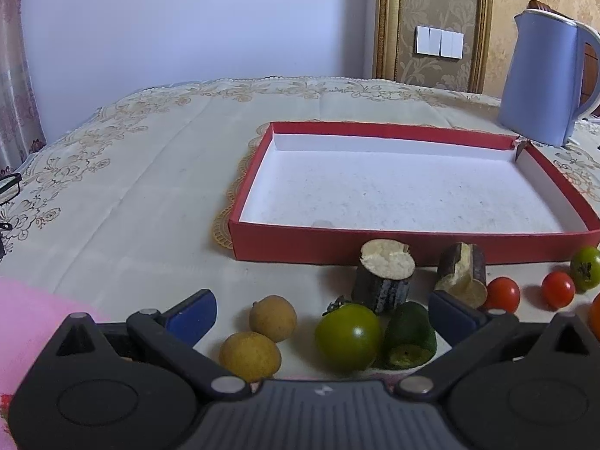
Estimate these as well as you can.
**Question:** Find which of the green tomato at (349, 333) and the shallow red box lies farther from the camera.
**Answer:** The shallow red box.

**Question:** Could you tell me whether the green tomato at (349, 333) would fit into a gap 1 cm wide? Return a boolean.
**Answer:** False

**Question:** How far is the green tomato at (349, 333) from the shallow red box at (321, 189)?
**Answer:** 17.2 cm.

